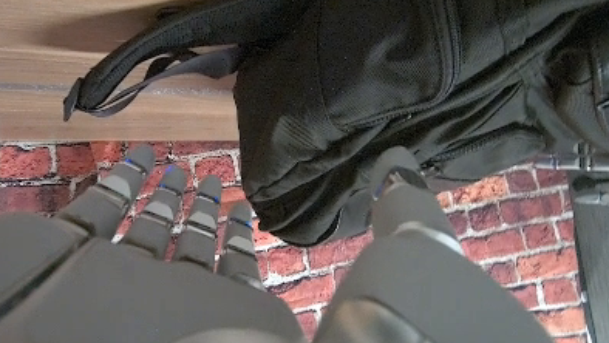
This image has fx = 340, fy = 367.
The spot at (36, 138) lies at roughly 58 cm from the camera.
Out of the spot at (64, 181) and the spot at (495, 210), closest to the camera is the spot at (64, 181).
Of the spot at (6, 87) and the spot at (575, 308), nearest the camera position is the spot at (6, 87).
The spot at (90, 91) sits 27 cm from the camera.
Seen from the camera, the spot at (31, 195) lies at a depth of 58 cm.
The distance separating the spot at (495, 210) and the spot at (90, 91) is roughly 102 cm.
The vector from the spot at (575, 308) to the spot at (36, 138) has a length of 136 cm.
